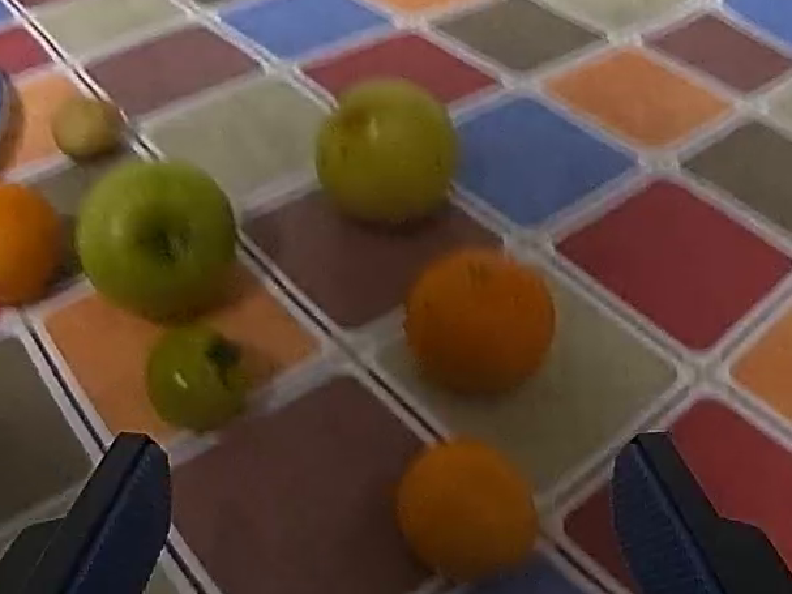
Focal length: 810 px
From the camera, how far is the green apple @ (152, 226)? Answer: It's roughly 224 mm from the lens.
Is the green apple @ (152, 226) small enough across to fit a 90 mm opening? Answer: yes
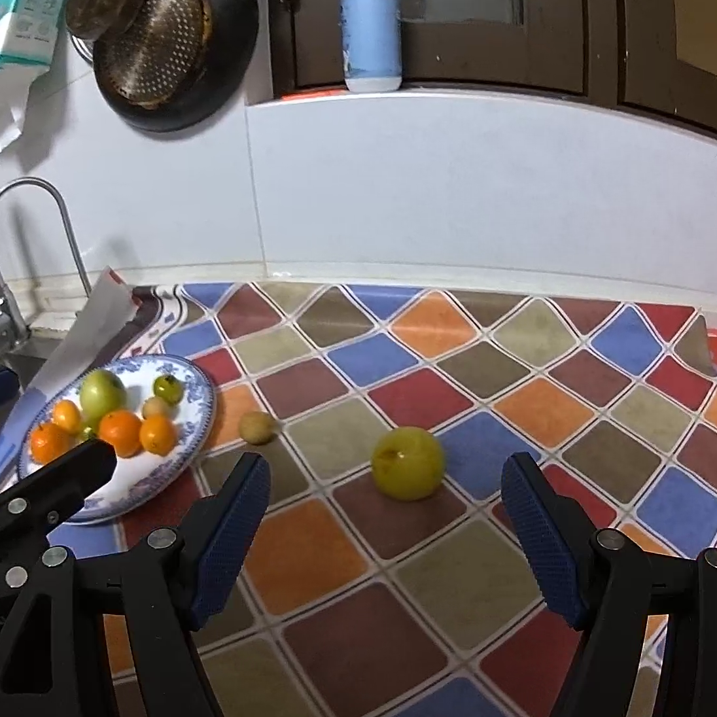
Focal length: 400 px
From the camera, how far is the plate @ (138, 477)? Answer: It's roughly 261 mm from the lens.
Is the large yellow-green fruit @ (407, 459) small enough across to fit a 30 mm opening? Answer: no
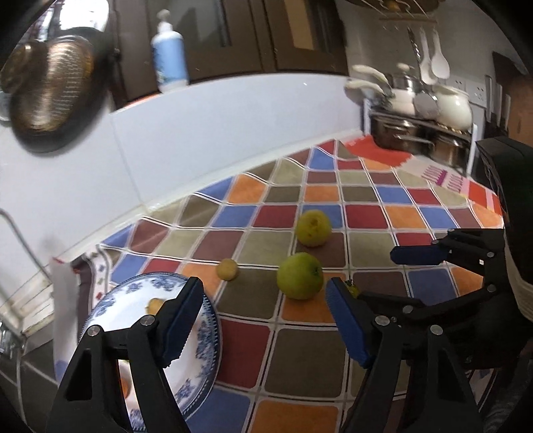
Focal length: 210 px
From the camera, how far is the blue-and-white plate @ (191, 375)? Answer: It's roughly 146 mm from the lens.
Is the yellow-green fruit @ (300, 277) small enough across to fit a 100 mm opening? Answer: yes
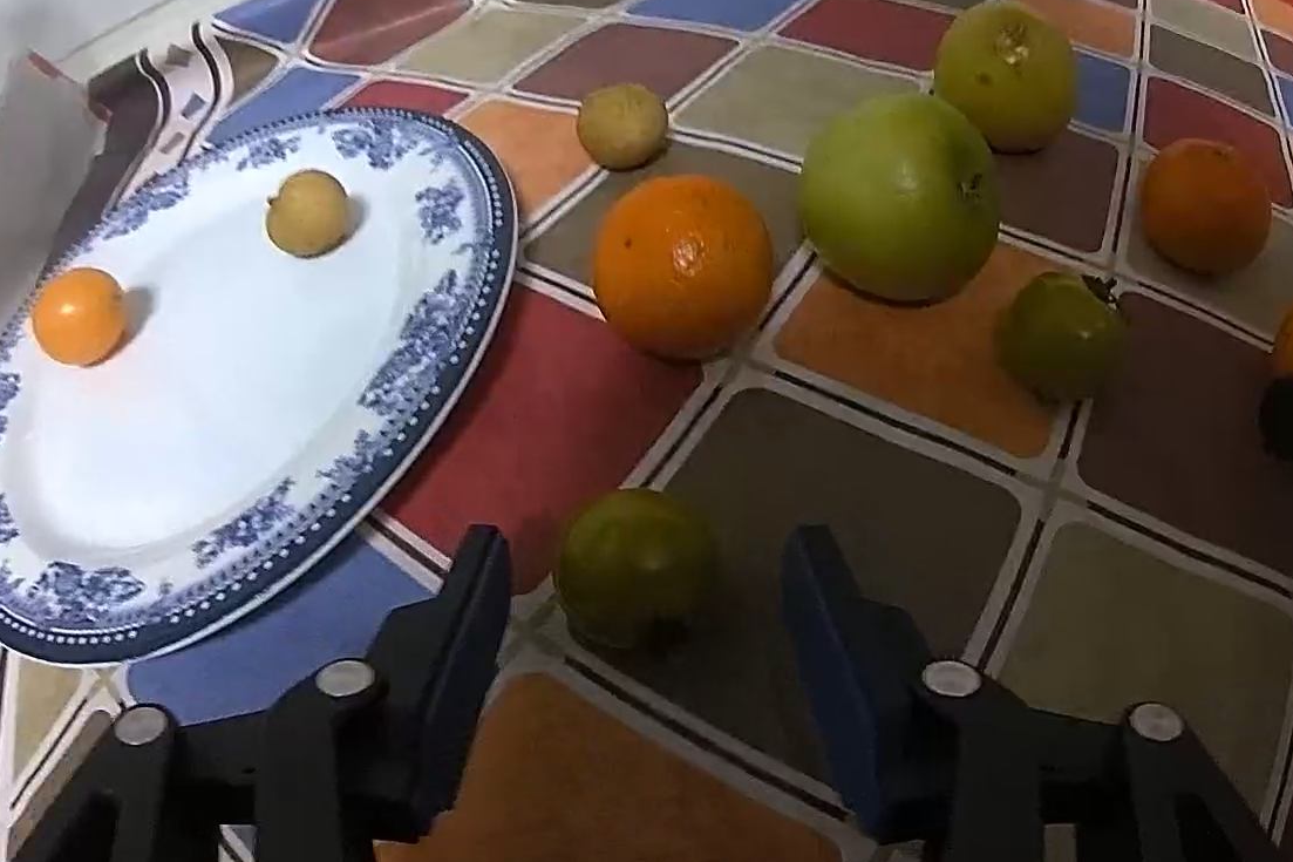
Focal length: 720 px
From the camera, how far is the blue-and-white plate @ (129, 502)? Answer: It's roughly 154 mm from the lens.
